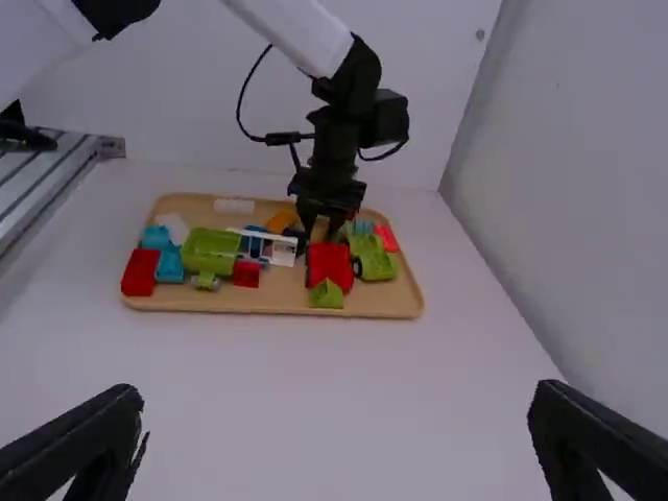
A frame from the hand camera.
Horizontally in the image, is the small red block near x=138, y=284 on the left or the right of the red vehicle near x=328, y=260?
(A) right
(B) left
Answer:
B
Is the small red block near x=138, y=284 under 60 mm across?
(A) No
(B) Yes
Answer:
B
